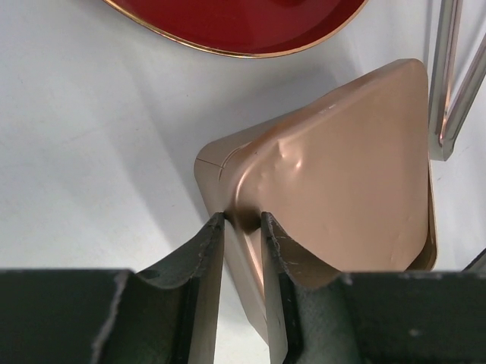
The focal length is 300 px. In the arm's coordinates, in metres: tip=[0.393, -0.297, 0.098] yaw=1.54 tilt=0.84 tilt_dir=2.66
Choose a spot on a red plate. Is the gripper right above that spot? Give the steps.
Red plate: pixel (238, 28)
Spot straight below the gripper: (238, 217)
Error right in the picture ≈ 0.035 m
Error up in the picture ≈ 0.120 m
Picture right, in the arm's axes = (cos(yaw), sin(yaw)) = (cos(1.54), sin(1.54)) = (0.031, 1.000)
Picture up, in the arm's axes = (-sin(yaw), cos(yaw)) = (-1.000, 0.031)
Move = error right × picture right + error up × picture up = 0.035 × (0.031, 1.000) + 0.120 × (-1.000, 0.031) = (-0.119, 0.039) m
Target = tip + move = (0.393, -0.297) + (-0.119, 0.039) = (0.274, -0.258) m
Distance to move = √((-0.119)² + 0.039²) = 0.125 m
Lined up (within 0.02 m)? 0.125 ≥ 0.02, so no
